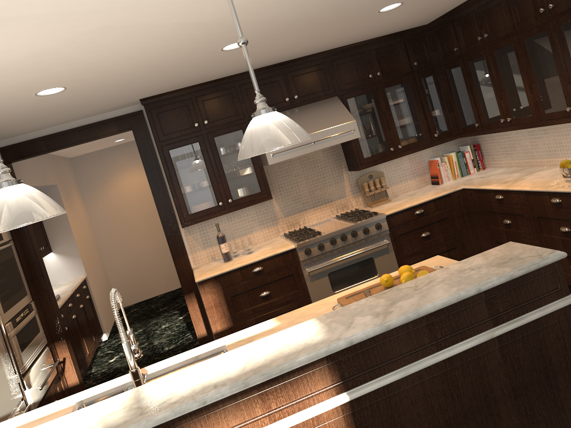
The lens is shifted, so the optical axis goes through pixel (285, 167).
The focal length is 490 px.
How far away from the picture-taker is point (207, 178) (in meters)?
4.65

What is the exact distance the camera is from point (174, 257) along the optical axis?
4.85 m

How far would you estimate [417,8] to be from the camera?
415cm

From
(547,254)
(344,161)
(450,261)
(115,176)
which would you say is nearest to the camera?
(547,254)

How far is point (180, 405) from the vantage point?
5.33 feet

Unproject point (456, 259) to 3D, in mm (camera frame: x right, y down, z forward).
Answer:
(1697, 913, 4888)

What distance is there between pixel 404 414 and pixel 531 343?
59cm

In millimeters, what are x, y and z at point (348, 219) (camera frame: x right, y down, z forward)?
(621, 508, 4829)

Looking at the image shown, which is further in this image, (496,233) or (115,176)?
(115,176)

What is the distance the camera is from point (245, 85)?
474cm

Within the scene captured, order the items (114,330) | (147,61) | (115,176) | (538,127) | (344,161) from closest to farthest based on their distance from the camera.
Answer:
(147,61), (538,127), (344,161), (114,330), (115,176)

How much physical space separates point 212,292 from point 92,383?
1.98m

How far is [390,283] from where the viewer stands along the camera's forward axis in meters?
2.58

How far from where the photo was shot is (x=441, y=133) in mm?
5215

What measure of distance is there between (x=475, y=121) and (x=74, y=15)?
13.1 ft

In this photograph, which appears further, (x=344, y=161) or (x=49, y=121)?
(x=344, y=161)

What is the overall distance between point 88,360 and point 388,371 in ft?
15.5

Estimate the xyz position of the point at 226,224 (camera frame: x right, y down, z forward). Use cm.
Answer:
(-59, 57, 497)

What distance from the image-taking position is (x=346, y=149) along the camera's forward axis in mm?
5165

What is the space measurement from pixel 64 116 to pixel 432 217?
11.5 ft

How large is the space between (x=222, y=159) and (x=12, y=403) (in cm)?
250

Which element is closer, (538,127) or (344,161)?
(538,127)

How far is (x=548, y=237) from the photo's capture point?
13.0ft
